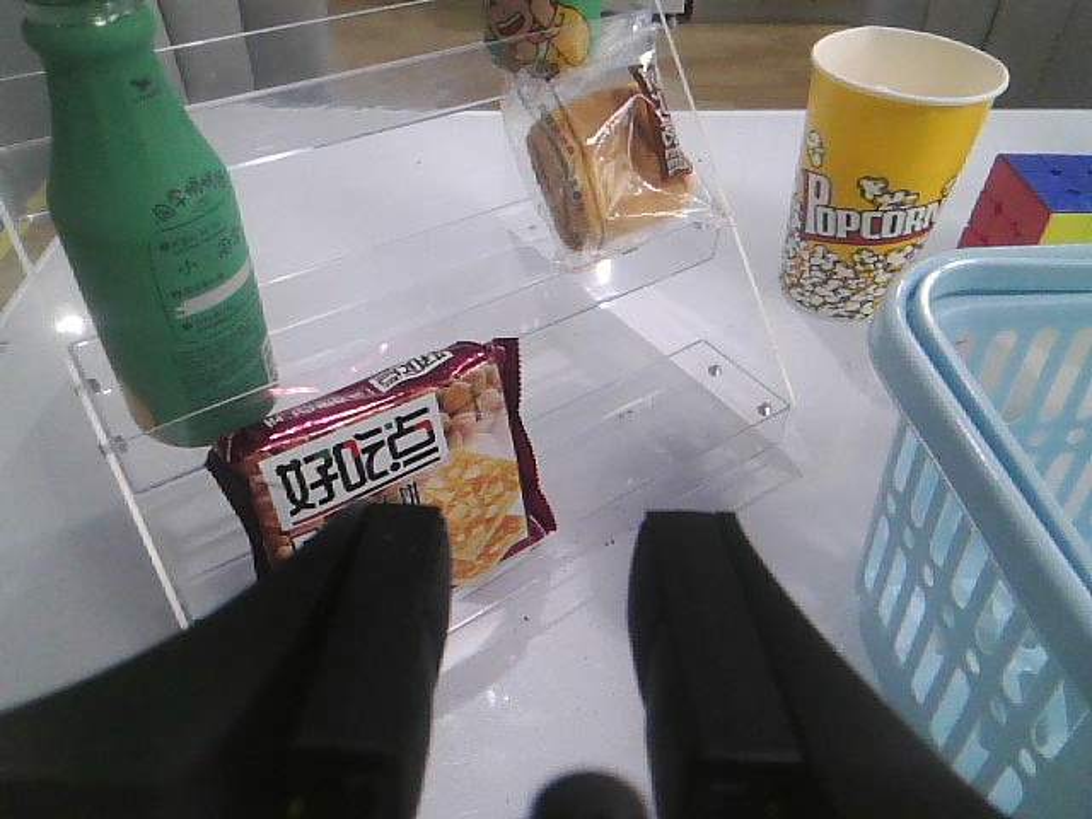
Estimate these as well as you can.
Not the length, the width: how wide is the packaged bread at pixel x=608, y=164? about 75 mm
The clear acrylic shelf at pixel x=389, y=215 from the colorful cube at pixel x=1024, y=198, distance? about 491 mm
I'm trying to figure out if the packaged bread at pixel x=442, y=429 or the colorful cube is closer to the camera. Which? the packaged bread
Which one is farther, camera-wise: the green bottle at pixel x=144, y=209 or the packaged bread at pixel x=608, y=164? the packaged bread
